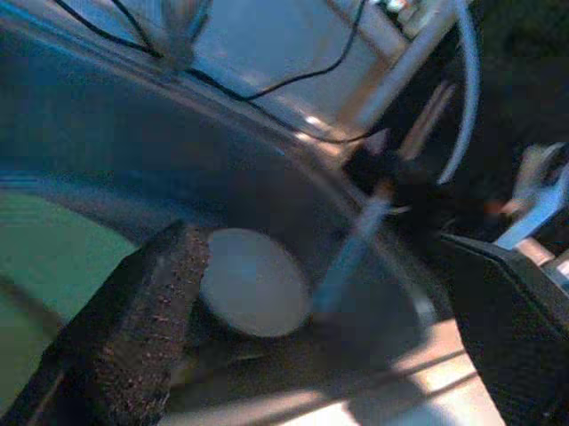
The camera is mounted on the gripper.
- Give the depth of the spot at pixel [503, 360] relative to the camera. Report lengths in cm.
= 7.2
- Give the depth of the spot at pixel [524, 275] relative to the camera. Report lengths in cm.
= 7.0
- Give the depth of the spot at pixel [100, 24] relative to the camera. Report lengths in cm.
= 40.6
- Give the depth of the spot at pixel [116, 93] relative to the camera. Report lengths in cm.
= 38.5
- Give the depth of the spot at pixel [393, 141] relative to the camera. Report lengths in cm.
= 54.3
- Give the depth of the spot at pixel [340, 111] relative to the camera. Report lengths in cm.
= 69.4
